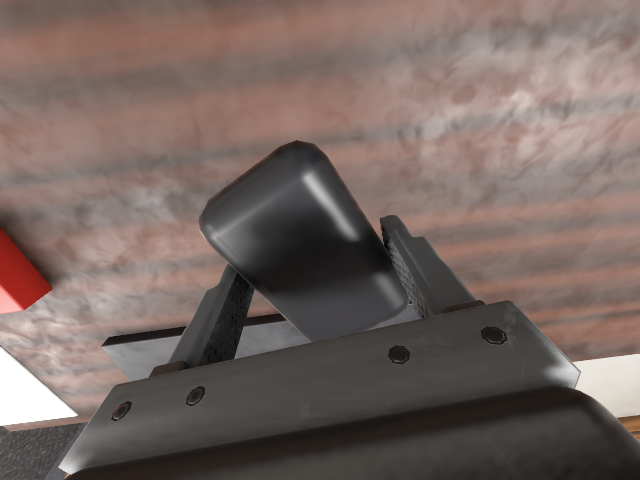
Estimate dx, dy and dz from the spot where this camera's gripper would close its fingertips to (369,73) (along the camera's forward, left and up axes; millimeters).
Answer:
(79, -48, 157)

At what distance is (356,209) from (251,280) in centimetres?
6.3

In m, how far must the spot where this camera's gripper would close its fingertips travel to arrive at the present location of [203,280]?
0.242

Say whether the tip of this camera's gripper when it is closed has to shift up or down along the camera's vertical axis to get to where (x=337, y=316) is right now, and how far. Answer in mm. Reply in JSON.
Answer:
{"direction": "down", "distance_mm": 36}

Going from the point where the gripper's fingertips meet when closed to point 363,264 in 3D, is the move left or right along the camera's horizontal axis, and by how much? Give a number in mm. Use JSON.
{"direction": "right", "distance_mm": 24}

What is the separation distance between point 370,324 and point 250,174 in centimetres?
10.2

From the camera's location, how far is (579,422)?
40 millimetres

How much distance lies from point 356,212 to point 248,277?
6.2cm

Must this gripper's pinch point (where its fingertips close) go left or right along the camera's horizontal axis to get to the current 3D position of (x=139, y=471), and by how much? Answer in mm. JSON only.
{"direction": "left", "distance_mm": 33}

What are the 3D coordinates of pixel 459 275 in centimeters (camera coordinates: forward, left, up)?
(34.9, -18.9, -4.8)

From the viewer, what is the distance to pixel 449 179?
283mm

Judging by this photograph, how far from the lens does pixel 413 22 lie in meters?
0.216

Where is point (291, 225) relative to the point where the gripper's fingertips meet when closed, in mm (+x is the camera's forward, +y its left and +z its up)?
(-41, 10, 12)

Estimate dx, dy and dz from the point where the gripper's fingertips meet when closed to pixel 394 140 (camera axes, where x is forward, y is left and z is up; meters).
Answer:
(0.107, -0.079, 0.107)

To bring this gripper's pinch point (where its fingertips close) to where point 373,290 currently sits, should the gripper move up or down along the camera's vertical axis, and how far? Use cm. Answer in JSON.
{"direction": "down", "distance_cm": 2.0}

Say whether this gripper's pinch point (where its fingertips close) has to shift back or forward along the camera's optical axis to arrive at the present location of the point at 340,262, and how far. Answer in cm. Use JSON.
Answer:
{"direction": "back", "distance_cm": 3.1}

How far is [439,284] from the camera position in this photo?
0.089 m

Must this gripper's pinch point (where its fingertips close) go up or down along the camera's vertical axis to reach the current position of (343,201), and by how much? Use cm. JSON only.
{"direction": "up", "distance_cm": 2.3}

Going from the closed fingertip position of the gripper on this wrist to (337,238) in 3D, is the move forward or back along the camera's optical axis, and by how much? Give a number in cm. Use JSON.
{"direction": "back", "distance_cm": 3.7}

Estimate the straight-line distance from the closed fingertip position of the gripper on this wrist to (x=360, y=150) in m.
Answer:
0.155
